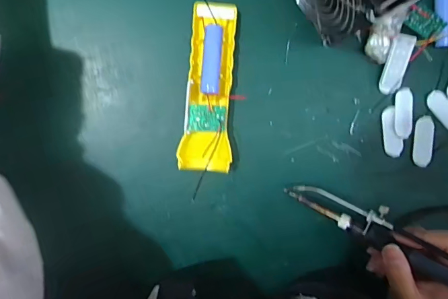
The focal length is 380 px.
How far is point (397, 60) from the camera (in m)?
0.391
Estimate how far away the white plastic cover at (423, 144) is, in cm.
40.2
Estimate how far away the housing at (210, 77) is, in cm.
37.7
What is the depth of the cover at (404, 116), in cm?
40.1
